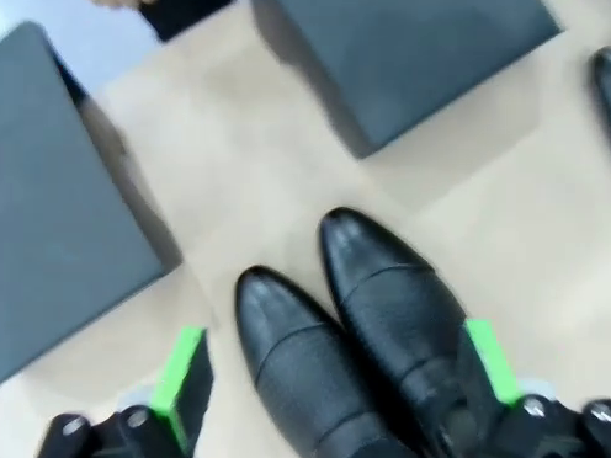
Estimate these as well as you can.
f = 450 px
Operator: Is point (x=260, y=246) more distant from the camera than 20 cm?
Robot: yep
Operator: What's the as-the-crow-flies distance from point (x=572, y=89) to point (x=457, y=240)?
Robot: Approximately 20.4 cm.
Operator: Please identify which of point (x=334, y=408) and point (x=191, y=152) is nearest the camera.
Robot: I'd say point (x=334, y=408).
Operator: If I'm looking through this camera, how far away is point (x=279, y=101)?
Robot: The depth is 39.3 cm.
